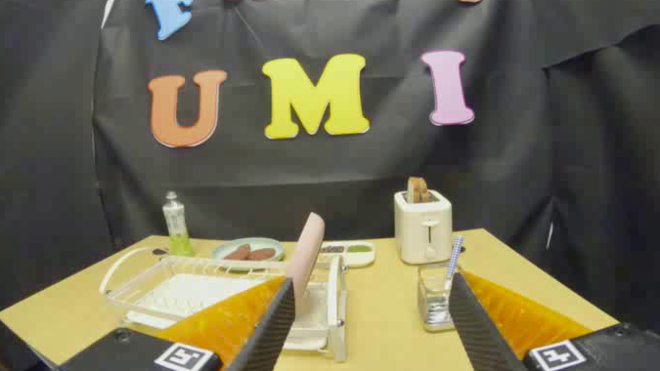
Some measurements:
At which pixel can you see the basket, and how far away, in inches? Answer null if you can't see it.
(435, 297), 17.3 in
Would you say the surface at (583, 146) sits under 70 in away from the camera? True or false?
True
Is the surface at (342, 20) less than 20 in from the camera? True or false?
False
